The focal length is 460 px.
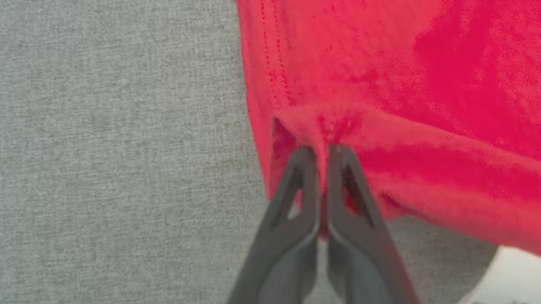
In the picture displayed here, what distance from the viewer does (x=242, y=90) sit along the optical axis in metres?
0.180

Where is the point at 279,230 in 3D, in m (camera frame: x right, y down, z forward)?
(0.002, 0.014, 0.080)

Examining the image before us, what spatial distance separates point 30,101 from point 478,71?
0.597 ft

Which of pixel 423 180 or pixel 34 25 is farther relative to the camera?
pixel 34 25

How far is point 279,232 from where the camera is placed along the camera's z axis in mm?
80

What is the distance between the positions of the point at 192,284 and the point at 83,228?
0.161 ft

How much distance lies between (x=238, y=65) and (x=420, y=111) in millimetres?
73

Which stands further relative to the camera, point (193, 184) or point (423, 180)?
point (193, 184)

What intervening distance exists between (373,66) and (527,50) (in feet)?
0.193

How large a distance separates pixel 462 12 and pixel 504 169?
2.49 inches

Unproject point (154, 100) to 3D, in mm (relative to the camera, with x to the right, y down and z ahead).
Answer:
(-46, -21, 187)

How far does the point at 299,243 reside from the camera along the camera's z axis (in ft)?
0.255

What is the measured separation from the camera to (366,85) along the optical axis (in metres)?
0.167

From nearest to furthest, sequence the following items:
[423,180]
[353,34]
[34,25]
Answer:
[423,180] < [353,34] < [34,25]

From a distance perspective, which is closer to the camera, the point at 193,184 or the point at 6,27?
the point at 193,184

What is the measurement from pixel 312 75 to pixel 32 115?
118 millimetres

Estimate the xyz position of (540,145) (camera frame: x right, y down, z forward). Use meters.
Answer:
(0.098, -0.002, 0.157)

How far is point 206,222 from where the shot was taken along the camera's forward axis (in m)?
0.178

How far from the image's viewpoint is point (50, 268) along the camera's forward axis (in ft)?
0.615

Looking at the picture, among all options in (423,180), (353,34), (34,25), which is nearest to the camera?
(423,180)

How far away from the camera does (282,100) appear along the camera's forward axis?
17.1 cm

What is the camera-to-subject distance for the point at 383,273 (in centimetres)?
7.1

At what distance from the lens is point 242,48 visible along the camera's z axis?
18.2 cm
